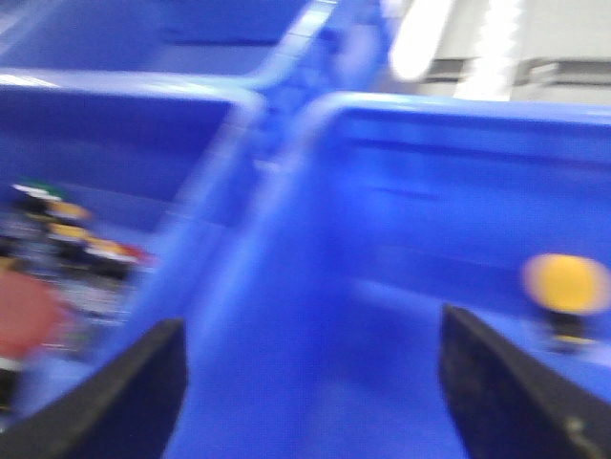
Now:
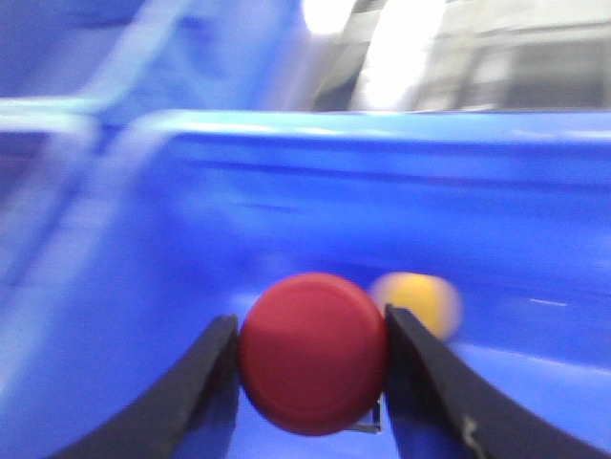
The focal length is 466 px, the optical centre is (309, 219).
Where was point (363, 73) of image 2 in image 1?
hidden
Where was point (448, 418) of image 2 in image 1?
on the gripper
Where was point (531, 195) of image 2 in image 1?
out of view
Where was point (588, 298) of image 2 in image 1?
out of view
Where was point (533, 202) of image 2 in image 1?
out of view
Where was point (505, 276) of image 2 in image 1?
out of view
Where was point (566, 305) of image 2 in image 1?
out of view
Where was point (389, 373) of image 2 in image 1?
on the gripper
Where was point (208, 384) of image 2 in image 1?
on the gripper
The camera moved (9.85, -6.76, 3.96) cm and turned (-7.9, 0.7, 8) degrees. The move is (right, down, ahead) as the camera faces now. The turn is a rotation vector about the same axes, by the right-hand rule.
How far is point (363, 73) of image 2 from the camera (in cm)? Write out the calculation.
In image 1: hidden, so can't triangulate
Estimated depth ≈ 43.0 cm
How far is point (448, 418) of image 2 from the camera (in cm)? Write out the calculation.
In image 1: it moves with the camera, so can't triangulate
Estimated depth ≈ 7.1 cm
